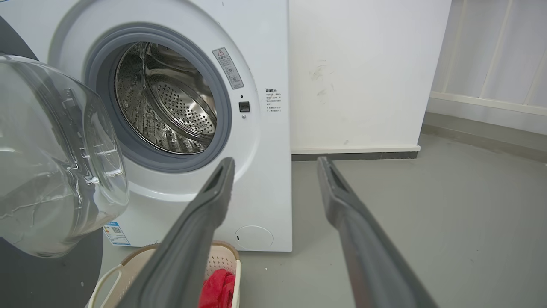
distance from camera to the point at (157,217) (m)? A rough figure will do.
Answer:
The depth is 0.62 metres.
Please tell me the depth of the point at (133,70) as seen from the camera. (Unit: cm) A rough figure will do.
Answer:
It's about 74 centimetres away.
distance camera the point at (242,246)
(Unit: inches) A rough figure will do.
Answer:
Roughly 26 inches from the viewpoint.
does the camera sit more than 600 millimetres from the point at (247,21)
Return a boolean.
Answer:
false
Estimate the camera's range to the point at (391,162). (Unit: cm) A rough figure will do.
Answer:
111 centimetres or so.
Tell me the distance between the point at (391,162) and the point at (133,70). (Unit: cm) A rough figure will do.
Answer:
Somewhere around 122 centimetres.
